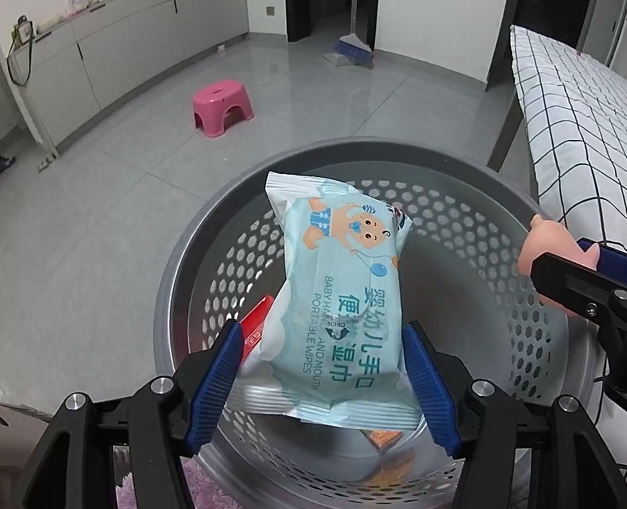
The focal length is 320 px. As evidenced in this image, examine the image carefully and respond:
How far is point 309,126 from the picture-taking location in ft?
4.842

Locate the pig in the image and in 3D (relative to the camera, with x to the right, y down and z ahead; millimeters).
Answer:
[544,246], at (102, -3, 111)

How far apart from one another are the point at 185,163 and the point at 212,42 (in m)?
1.645

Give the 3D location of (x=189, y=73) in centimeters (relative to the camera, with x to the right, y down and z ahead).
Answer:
(-97.6, -139.3, 200.1)

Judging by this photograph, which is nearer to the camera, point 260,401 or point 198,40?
point 260,401

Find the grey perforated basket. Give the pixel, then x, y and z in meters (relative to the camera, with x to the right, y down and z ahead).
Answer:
(511, 253), at (0.154, 0.001, 0.209)

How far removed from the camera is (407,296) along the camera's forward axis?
337mm

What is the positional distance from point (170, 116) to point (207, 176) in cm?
71.6

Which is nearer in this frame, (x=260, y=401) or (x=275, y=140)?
(x=260, y=401)

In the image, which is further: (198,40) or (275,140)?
(198,40)

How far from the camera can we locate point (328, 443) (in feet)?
1.013

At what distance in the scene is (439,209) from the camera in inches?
9.90

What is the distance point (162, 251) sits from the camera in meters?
1.053

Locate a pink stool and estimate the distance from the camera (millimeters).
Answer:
[223,106], 1374 millimeters

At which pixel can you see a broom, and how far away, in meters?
(351,49), 1.853 meters

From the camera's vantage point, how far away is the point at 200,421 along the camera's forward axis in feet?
0.224

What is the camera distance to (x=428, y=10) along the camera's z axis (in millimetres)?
1605

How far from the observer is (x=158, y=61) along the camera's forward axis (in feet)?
5.978

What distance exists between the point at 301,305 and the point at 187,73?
101.38 inches

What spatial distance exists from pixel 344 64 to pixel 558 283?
231.3 centimetres

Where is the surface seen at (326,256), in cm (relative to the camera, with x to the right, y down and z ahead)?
(0.5, 0.1, 11.5)
